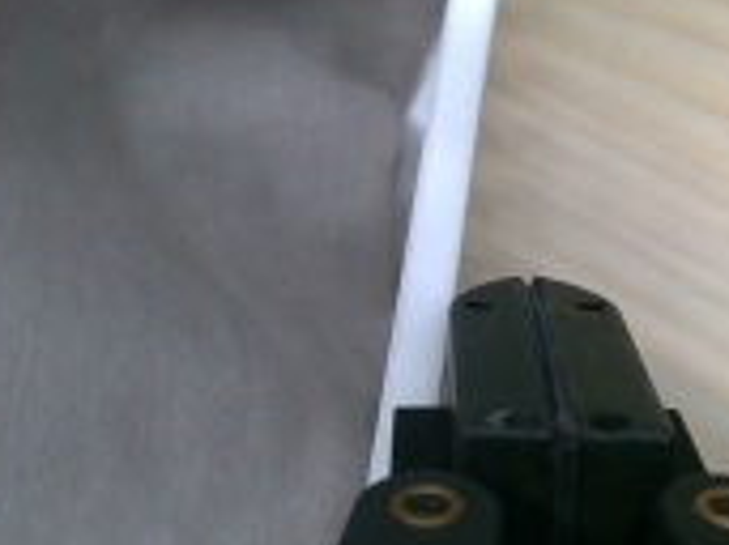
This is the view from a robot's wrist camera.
Along the viewing direction, how far away is the spot at (57, 19), in centimeters? Format: JSON Answer: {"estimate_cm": 19.6}
Which one is less deep in the scene, the spot at (641, 453) or the spot at (27, 74)? Format: JSON Answer: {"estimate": "spot at (641, 453)"}
depth of the spot at (313, 253)
Measure in centimeters. Format: JSON Answer: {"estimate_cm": 18.0}
what's the real distance the spot at (338, 2) to the spot at (27, 108)
Measure in centimeters. Format: JSON Answer: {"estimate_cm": 6.7}
what is distance of the spot at (338, 2) to the camera
Measure in centimeters. Format: JSON Answer: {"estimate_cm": 19.5}
please estimate depth for the spot at (164, 159)
Measure in centimeters. Format: JSON Answer: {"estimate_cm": 18.9}
